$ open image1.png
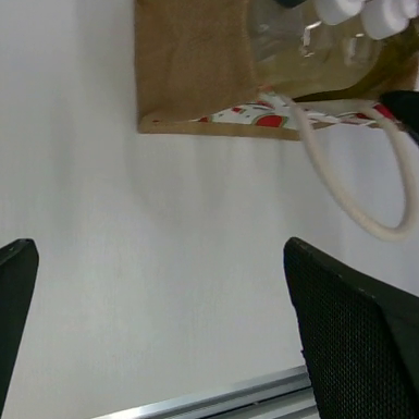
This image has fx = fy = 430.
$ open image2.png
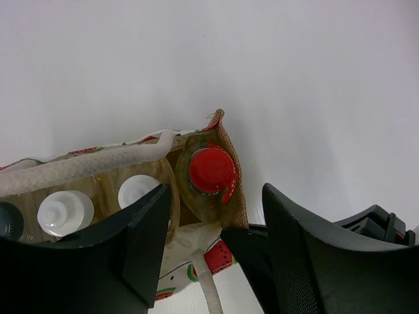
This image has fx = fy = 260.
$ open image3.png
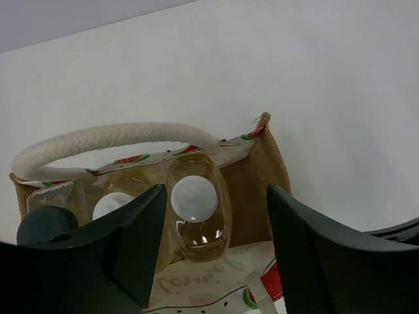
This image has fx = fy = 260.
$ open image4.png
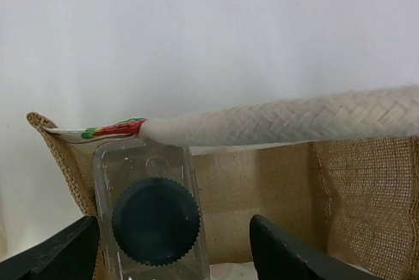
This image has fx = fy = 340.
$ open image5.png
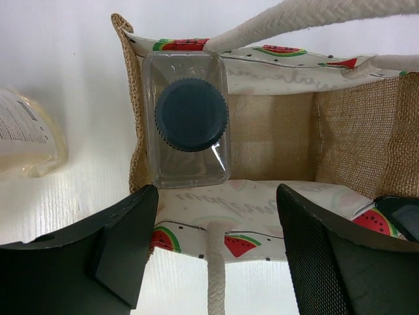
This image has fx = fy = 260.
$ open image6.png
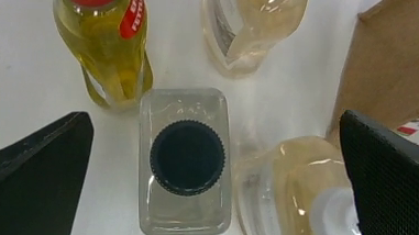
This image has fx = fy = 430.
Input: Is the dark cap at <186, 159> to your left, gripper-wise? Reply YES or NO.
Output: YES
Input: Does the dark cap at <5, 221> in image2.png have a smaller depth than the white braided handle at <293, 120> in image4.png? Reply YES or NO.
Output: NO
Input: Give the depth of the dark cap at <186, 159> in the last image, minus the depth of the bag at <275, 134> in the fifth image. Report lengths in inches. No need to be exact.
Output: -5
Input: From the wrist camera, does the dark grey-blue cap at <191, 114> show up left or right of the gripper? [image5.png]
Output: left
